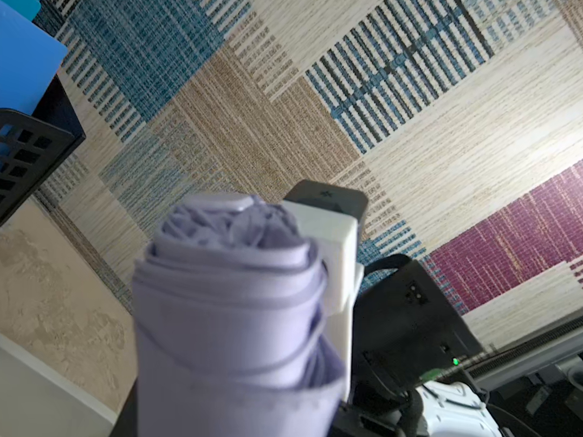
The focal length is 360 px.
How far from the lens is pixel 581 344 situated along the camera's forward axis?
0.71 meters

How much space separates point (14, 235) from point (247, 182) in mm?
395

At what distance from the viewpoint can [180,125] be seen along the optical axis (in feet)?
2.03

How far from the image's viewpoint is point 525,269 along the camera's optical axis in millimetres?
688

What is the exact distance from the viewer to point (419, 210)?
2.171 feet

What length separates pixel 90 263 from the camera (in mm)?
637

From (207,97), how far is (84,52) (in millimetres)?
232

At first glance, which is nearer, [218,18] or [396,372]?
[396,372]

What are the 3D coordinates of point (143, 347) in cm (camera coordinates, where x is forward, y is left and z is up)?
(5.7, 2.5, -2.0)

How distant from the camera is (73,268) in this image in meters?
0.58

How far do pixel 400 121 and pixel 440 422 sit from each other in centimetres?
41.1

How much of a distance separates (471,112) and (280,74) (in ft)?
0.95

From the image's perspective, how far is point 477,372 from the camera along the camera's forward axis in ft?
2.43

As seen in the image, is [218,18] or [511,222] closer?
[218,18]

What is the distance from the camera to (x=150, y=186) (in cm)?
64.5

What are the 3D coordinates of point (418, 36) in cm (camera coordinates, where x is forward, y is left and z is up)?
(58.9, -17.2, 24.6)

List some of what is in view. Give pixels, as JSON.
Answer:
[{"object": "roll", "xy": [231, 339]}]
